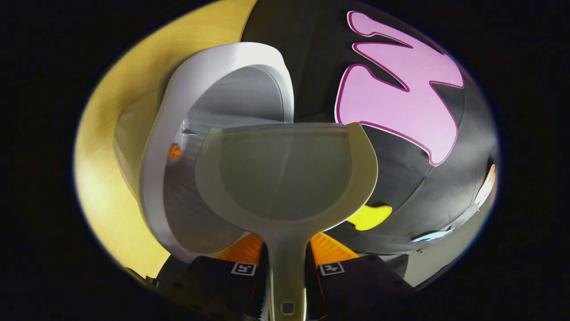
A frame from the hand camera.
distance camera to pixel (382, 82):
19 cm
pixel (239, 137) camera distance:
18 cm
Distance (pixel (386, 87), pixel (309, 202)):
28 cm
proximity winner pixel (199, 184) vs pixel (349, 84):
Pixel (199, 184)
measured depth of pixel (309, 202):
15 cm
distance pixel (382, 82) to pixel (239, 137):
29 cm
